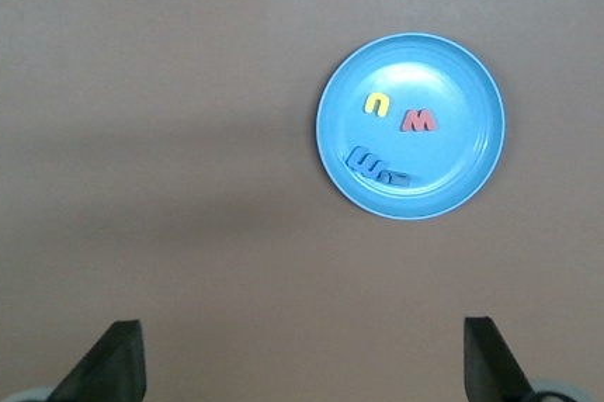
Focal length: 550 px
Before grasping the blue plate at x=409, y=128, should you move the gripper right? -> yep
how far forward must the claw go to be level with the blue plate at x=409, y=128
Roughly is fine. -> 43 centimeters
